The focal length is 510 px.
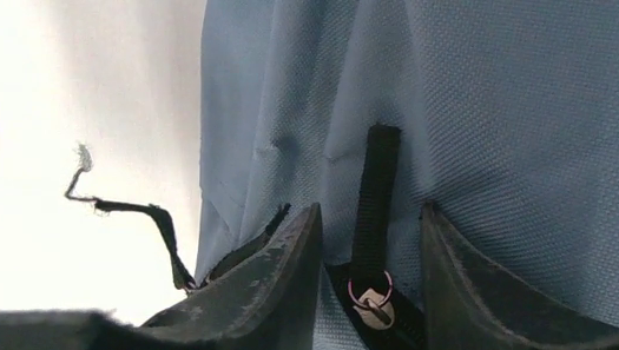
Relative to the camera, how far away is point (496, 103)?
122 millimetres

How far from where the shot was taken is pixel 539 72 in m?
0.12

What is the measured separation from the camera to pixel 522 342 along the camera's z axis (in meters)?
0.05

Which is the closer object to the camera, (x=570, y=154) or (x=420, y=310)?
(x=570, y=154)

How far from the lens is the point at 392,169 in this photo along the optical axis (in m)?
0.14

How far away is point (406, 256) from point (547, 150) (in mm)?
50

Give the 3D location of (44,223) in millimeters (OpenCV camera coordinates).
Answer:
(-182, 33, 380)

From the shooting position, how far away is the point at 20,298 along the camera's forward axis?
0.42 metres

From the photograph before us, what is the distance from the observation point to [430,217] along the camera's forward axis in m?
0.13

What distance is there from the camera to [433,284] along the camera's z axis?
116mm

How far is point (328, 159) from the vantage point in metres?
0.16

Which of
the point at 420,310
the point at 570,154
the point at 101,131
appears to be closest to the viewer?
the point at 570,154

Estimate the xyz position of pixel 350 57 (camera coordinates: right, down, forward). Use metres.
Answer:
(0.012, -0.034, 0.146)

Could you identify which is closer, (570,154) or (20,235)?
(570,154)

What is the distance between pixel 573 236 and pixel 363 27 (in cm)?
7.9

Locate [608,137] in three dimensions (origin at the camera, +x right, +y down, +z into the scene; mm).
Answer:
(68, -9, 108)

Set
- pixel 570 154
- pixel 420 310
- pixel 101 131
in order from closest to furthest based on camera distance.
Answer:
pixel 570 154
pixel 420 310
pixel 101 131

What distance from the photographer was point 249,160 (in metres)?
0.20

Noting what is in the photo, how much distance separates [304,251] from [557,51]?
75 mm

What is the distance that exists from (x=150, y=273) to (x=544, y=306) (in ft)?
0.99

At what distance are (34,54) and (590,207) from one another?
1.106ft

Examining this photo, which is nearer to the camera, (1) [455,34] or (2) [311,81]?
(1) [455,34]

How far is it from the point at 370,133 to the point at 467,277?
0.202 ft
